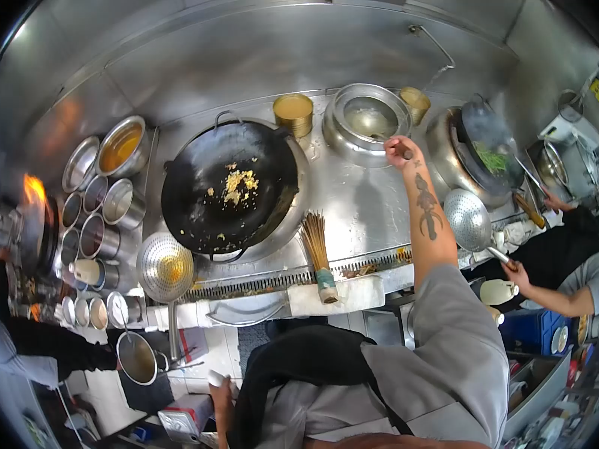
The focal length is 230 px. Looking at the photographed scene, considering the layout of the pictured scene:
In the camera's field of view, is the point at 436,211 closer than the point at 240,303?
Yes

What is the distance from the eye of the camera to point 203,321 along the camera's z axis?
641mm

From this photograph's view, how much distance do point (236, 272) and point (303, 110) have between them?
2.128ft

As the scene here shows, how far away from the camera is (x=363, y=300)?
0.656 m

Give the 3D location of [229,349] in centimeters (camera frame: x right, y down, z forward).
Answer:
(-45.9, 80.9, 128.2)

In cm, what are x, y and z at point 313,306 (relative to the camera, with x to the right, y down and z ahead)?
(4.2, 23.6, 63.8)

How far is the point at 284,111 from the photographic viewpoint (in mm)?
790

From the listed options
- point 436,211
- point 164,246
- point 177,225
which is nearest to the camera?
point 436,211

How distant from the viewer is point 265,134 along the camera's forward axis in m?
0.717

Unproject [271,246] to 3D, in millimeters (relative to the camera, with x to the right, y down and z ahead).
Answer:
(-94, 73, 764)

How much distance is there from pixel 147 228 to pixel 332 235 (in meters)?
0.763

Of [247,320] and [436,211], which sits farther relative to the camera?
[247,320]

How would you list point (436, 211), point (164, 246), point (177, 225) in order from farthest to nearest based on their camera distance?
point (164, 246) > point (177, 225) > point (436, 211)

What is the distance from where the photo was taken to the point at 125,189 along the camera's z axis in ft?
2.248

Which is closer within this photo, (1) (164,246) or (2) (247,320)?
(2) (247,320)

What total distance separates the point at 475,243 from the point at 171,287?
45.72 inches

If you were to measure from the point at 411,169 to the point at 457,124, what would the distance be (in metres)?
0.643

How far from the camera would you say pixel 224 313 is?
65.1 cm

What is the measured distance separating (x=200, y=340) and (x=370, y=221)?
126.8cm

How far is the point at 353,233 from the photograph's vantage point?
0.799 meters

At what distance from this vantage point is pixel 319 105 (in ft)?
3.086

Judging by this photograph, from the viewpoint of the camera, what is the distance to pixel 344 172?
2.836 ft

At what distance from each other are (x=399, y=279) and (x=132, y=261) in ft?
3.196
